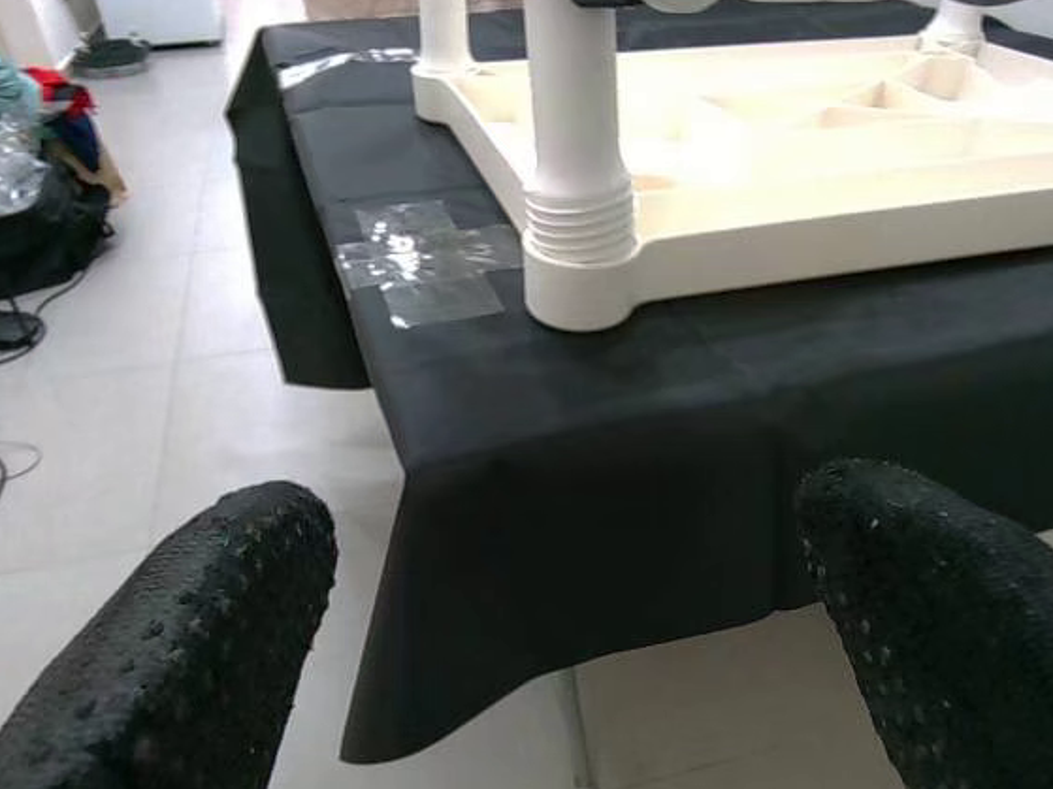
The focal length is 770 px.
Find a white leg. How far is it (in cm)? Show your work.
Location: (955, 29)
Endpoints: (928, 24), (983, 29)
Size in pixels = sqrt((983 - 928)^2 + (29 - 24)^2) = 55 px
Real size: about 4.4 cm
Depth = focal length * real size / size in pixels = 770 * 4.4 / 55 = 61.6 cm
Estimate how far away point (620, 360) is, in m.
0.313
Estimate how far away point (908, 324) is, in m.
0.323
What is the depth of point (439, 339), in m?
0.331
